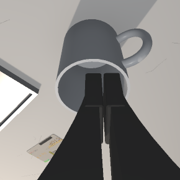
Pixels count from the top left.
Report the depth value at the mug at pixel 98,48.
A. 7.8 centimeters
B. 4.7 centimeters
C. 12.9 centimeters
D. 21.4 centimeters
D. 21.4 centimeters

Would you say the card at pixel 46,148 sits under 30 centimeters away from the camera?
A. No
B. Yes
A. No

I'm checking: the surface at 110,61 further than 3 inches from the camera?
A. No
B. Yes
B. Yes

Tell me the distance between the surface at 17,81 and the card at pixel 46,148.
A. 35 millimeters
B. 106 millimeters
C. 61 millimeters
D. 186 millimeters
D. 186 millimeters

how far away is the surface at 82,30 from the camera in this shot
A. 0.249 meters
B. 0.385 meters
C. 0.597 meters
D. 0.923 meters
A. 0.249 meters

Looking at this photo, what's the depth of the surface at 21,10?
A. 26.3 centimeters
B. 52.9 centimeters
A. 26.3 centimeters

